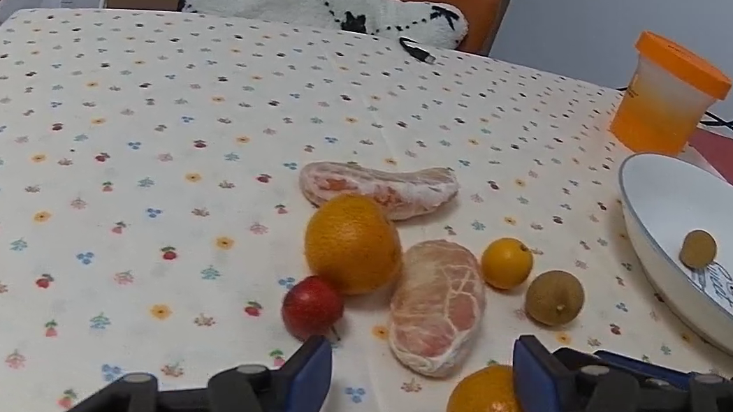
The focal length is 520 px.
Estimate the larger orange near (354, 253)'s real width, not how big it looks in the image.
Options: 6 centimeters | 4 centimeters | 11 centimeters | 2 centimeters
4 centimeters
Width across the red fruit near (311, 304), please.
Options: 8 centimeters | 4 centimeters | 2 centimeters
2 centimeters
At what distance from the camera does the orange-lidded container appear?
Options: 42 centimeters | 23 centimeters
42 centimeters
Say how far the larger orange near (354, 253) is from the red fruit near (311, 304).
Options: 13 centimeters | 4 centimeters | 3 centimeters | 8 centimeters
3 centimeters
